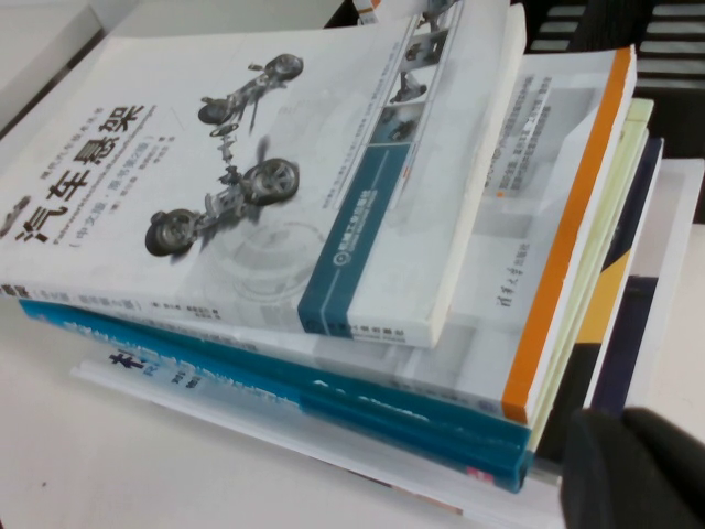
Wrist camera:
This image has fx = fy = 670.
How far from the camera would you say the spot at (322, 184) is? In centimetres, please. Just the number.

29.4

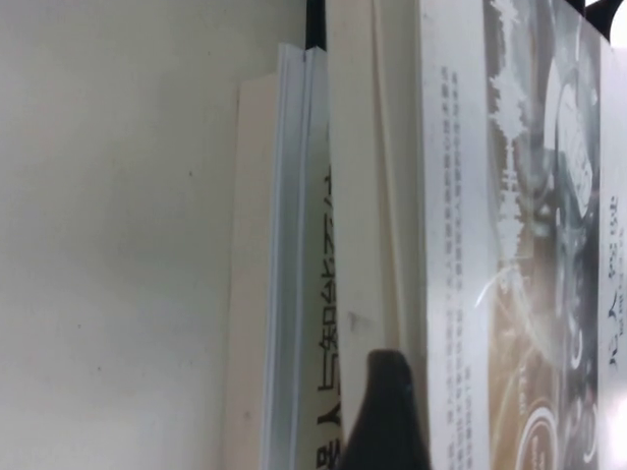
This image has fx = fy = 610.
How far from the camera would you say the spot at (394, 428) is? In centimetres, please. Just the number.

8.3

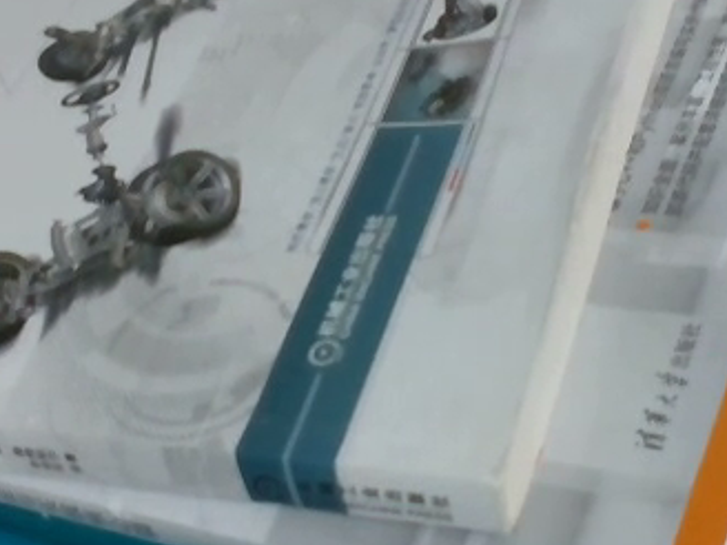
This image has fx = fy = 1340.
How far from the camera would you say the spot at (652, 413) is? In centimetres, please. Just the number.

25.1

